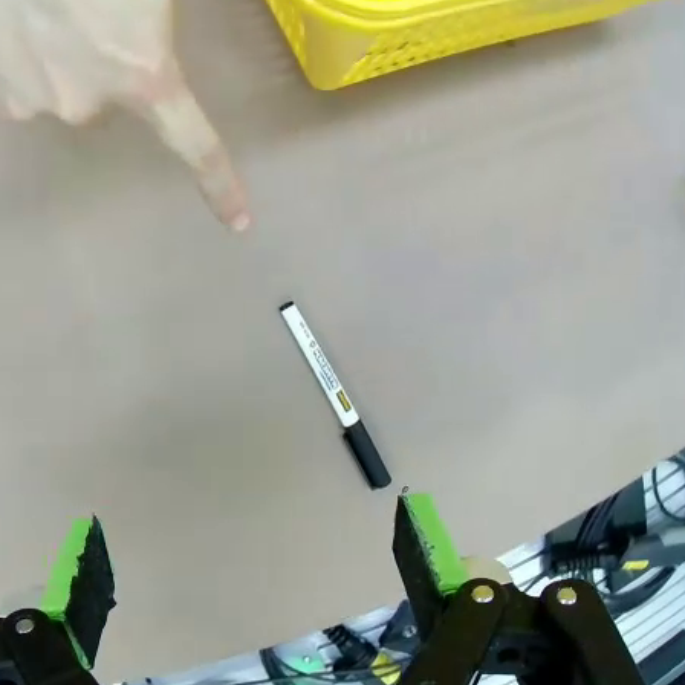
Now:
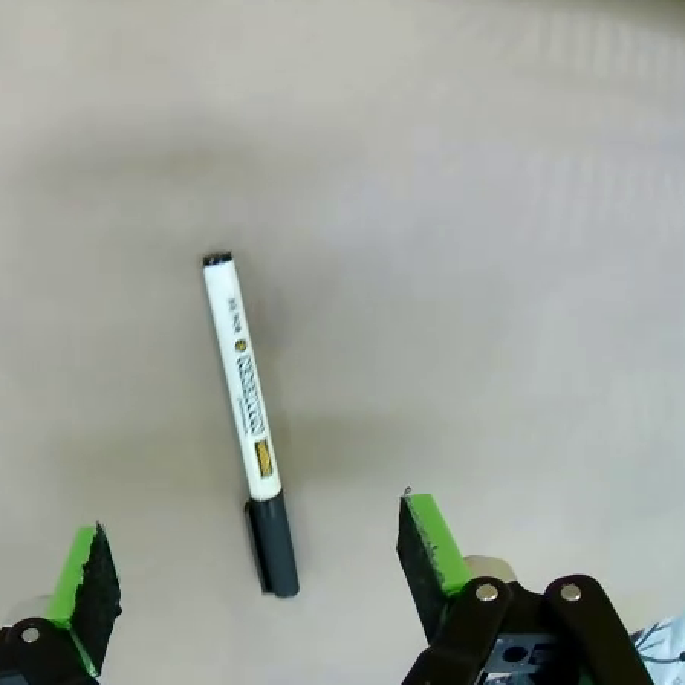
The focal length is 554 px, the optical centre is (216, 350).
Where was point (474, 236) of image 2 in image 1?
[410, 247]
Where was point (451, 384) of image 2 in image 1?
[430, 328]
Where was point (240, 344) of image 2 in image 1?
[312, 344]
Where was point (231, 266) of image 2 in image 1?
[295, 308]
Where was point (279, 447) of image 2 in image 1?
[351, 393]
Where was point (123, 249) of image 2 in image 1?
[237, 315]
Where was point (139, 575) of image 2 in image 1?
[297, 504]
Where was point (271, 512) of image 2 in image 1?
[359, 432]
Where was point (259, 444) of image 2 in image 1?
[338, 393]
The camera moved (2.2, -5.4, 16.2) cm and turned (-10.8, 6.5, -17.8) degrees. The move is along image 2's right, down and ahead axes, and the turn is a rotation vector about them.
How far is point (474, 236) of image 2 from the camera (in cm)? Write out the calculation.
In image 1: (410, 247)
Lens distortion: too large to triangulate
Depth by eye ~ 17.7 cm
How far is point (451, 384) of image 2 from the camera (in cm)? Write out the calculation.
In image 1: (430, 328)
Lens distortion: too large to triangulate
Depth by eye ~ 19.4 cm
